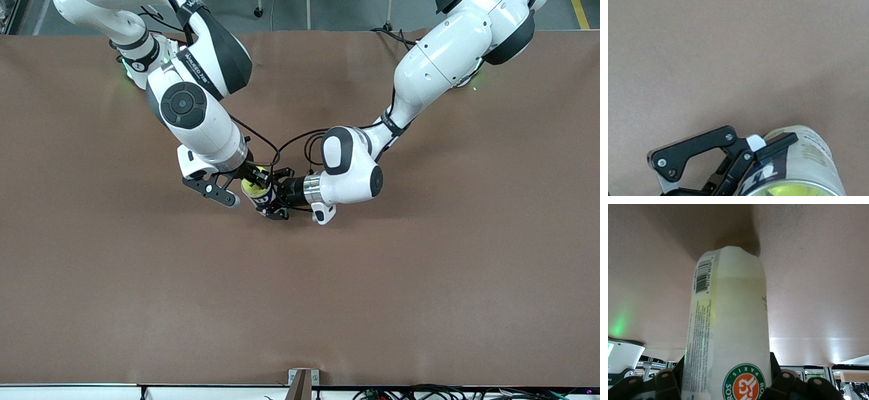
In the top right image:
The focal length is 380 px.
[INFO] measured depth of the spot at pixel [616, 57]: 42.0 cm
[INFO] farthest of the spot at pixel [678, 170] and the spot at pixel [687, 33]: the spot at pixel [687, 33]
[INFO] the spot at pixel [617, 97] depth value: 42.7 cm
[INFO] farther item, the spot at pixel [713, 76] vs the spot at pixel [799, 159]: the spot at pixel [713, 76]
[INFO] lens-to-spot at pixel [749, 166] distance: 24.5 cm
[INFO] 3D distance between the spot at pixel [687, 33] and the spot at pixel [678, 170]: 20.0 cm
